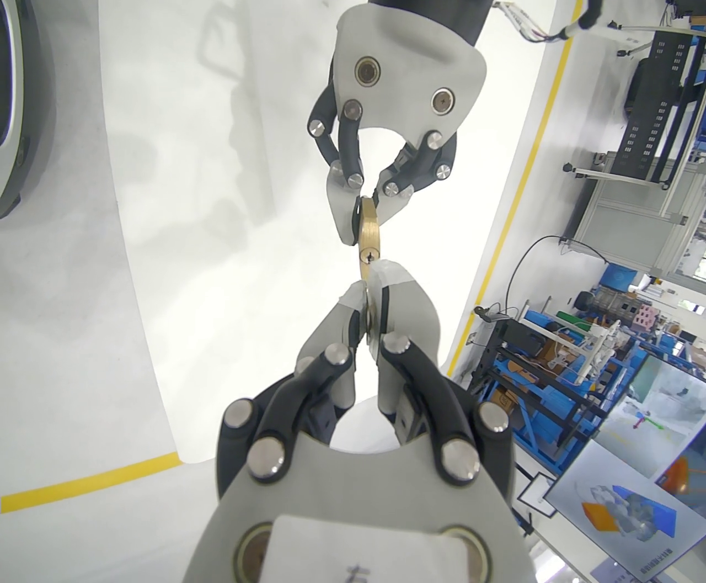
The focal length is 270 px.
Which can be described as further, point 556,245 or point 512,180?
point 556,245

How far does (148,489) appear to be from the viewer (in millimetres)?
1091

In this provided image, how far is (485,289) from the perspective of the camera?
7.071 ft

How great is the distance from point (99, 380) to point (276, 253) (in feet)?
3.207

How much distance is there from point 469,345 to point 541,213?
1307 mm

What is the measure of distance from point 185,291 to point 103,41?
226mm

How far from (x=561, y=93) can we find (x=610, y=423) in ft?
7.368

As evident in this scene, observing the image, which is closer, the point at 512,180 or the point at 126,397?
the point at 126,397

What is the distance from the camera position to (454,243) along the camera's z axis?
49.7 cm

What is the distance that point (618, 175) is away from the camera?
197.4 centimetres

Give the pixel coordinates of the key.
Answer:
(367, 318)

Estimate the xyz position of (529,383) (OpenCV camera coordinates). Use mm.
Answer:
(1647, 971, 2408)

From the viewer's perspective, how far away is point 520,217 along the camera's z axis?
2.031m

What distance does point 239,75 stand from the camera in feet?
0.751

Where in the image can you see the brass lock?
[369,242]

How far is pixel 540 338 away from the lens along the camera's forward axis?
2003 mm

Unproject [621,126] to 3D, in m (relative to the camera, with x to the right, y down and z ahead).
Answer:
(2.943, -1.686, 2.634)

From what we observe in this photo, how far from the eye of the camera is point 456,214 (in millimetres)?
464
